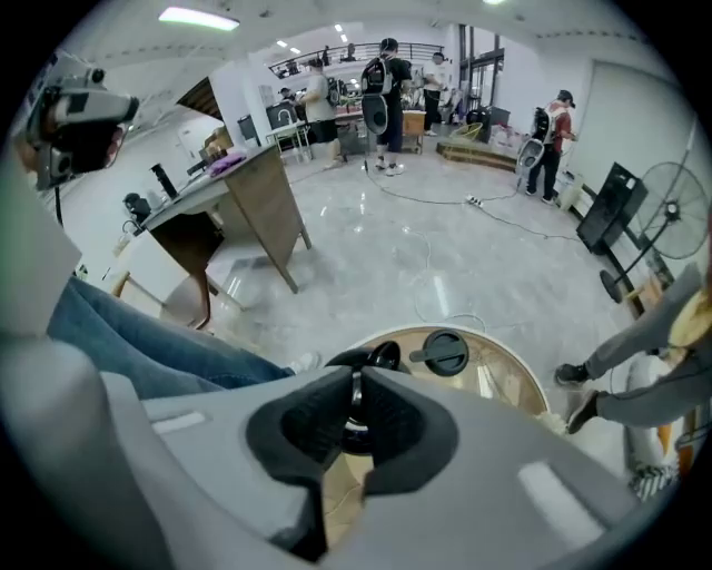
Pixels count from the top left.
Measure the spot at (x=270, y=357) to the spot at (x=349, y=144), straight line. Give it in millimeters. Estimated: 3772 mm.
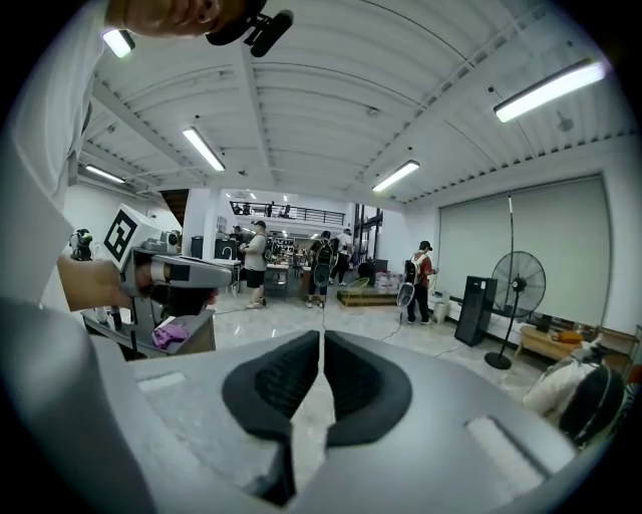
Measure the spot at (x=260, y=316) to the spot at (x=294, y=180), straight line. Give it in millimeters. Estimated: 3116 mm.
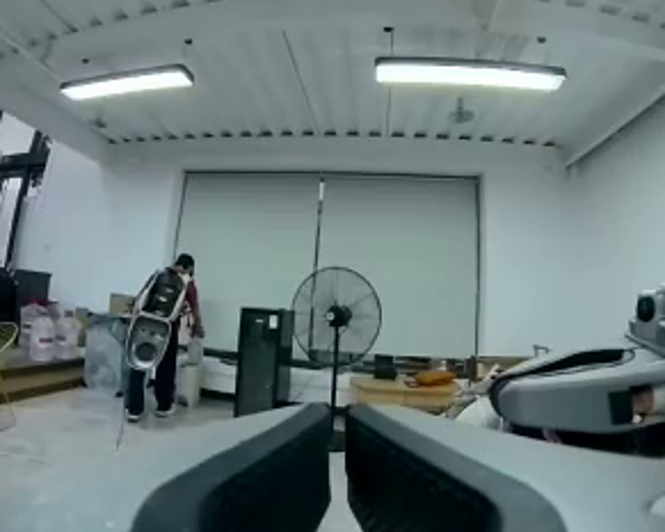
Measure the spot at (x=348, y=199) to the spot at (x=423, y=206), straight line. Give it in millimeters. Estimated: 869 mm.
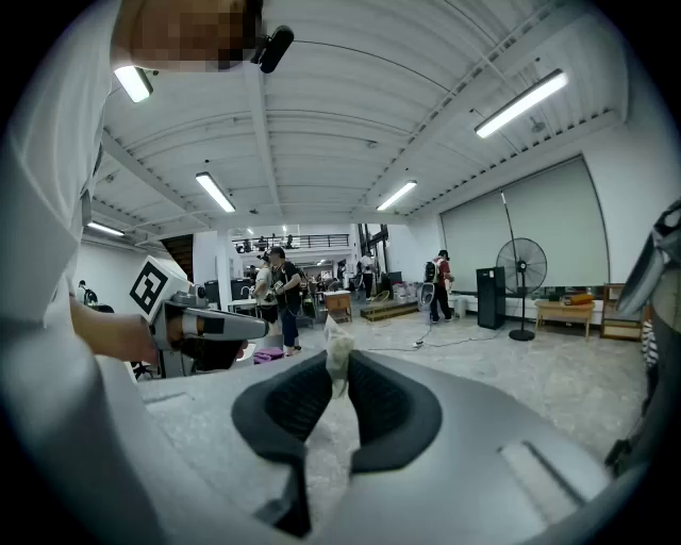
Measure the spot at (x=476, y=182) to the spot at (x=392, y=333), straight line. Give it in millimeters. Estimated: 3696 mm.
